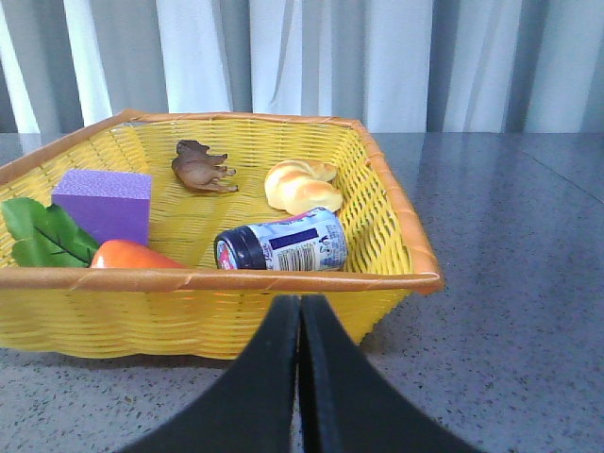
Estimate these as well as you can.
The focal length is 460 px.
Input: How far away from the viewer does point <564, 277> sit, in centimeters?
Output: 36.1
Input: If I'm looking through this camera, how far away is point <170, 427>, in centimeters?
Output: 6.1
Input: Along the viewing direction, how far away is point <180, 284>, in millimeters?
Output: 205
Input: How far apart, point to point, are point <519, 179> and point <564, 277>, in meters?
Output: 0.226
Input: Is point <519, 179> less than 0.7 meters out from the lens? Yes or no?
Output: Yes.
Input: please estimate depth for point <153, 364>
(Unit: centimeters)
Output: 27.4
